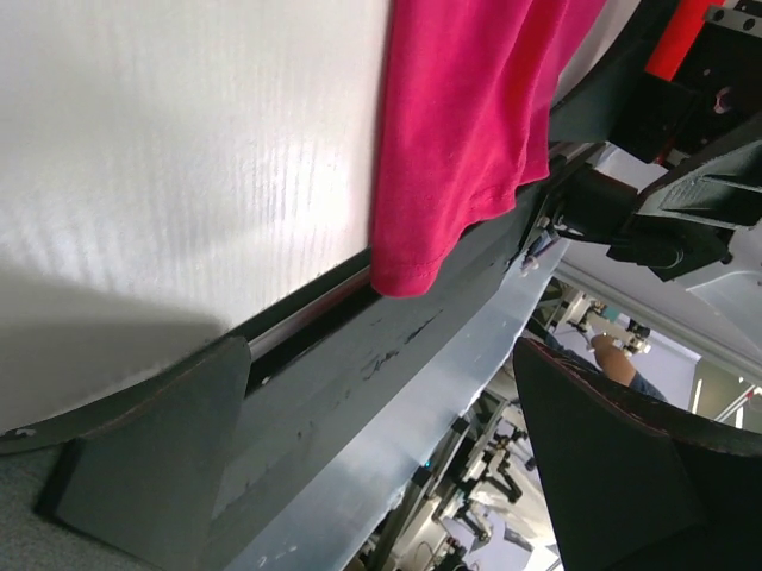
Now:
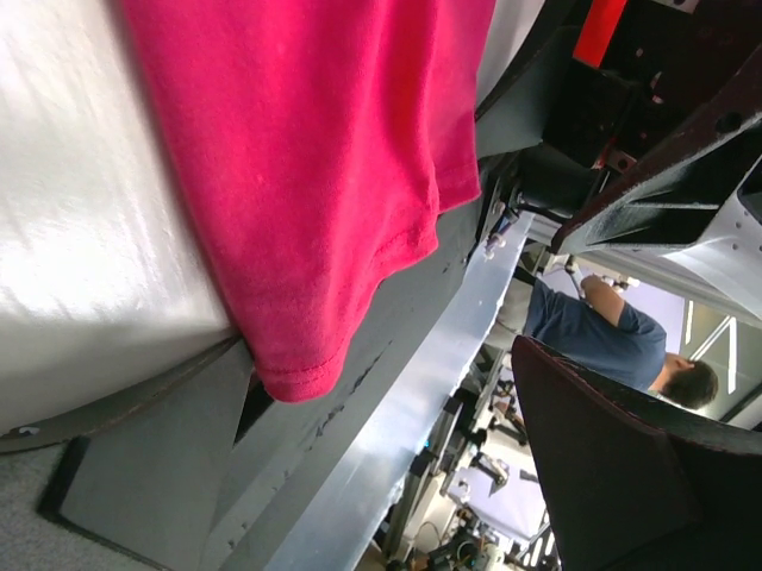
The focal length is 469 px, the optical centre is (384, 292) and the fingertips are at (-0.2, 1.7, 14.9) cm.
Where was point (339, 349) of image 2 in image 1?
[439, 259]
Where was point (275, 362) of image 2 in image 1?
[395, 252]
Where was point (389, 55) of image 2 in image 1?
[521, 33]
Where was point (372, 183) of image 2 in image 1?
[484, 133]
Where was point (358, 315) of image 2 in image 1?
[451, 243]
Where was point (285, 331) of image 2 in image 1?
[411, 222]
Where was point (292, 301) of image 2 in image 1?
[426, 196]
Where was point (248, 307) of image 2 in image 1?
[393, 195]
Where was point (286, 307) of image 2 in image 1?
[420, 200]
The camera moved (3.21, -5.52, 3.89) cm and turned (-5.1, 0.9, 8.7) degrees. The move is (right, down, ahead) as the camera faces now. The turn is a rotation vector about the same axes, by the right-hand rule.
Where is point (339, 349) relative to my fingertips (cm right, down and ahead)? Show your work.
Match in image 1: (439, 259)
Lens distortion: small
Without the rotation = (439, 259) rotated by (5.1, -0.9, -8.7) degrees = (423, 209)
Parallax in y = 209 - 349 = -140 px
Pixels from centre = 209 - 292 = -83 px
Depth = (focal length × move down - pixels from centre × move ahead) / parallax = (469 × (-5.52) - (-83) × 3.89) / (-140) = (-2588.88 - (-322.87)) / (-140) = -2266.01 / (-140) = 16.2 cm
Right of the camera = (x - centre x) × depth / focal length = (339 - 384) × 16.2 / 469 = -1.6 cm
Down from the camera = (y - centre y) × depth / focal length = (349 - 292) × 16.2 / 469 = 2.0 cm
Offset = (right, down, depth) - fingertips = (-1.6, 2.0, 16.2) - (-0.2, 1.7, 14.9) = (-1.4, 0.3, 1.3) cm
If I closed now, would that point be between the fingertips? maybe
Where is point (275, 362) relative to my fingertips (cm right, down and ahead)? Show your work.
Match in image 1: (395, 252)
Lens distortion: small
Without the rotation = (395, 252) rotated by (5.1, -0.9, -8.7) degrees = (378, 209)
Parallax in y = 209 - 362 = -153 px
Pixels from centre = 209 - 292 = -83 px
Depth = (focal length × move down - pixels from centre × move ahead) / parallax = (469 × (-5.52) - (-83) × 3.89) / (-153) = (-2588.88 - (-322.87)) / (-153) = -2266.01 / (-153) = 14.8 cm
Right of the camera = (x - centre x) × depth / focal length = (275 - 384) × 14.8 / 469 = -3.4 cm
Down from the camera = (y - centre y) × depth / focal length = (362 - 292) × 14.8 / 469 = 2.2 cm
Offset = (right, down, depth) - fingertips = (-3.4, 2.2, 14.8) - (-0.2, 1.7, 14.9) = (-3.2, 0.5, -0.1) cm
If I closed now, would that point be between the fingertips? maybe
